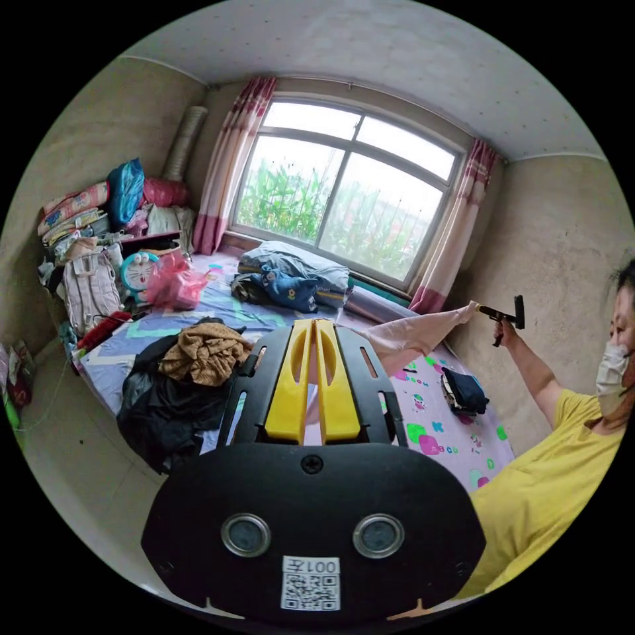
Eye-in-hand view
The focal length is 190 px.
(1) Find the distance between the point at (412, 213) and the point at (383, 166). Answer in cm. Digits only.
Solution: 70.5
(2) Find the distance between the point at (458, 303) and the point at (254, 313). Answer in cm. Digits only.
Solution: 242.8
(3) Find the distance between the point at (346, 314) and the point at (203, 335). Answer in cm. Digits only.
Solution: 135.5
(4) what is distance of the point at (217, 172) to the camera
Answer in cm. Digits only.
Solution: 157.1
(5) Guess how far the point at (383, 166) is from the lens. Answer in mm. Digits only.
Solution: 1738
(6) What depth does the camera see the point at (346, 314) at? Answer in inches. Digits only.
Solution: 71.6
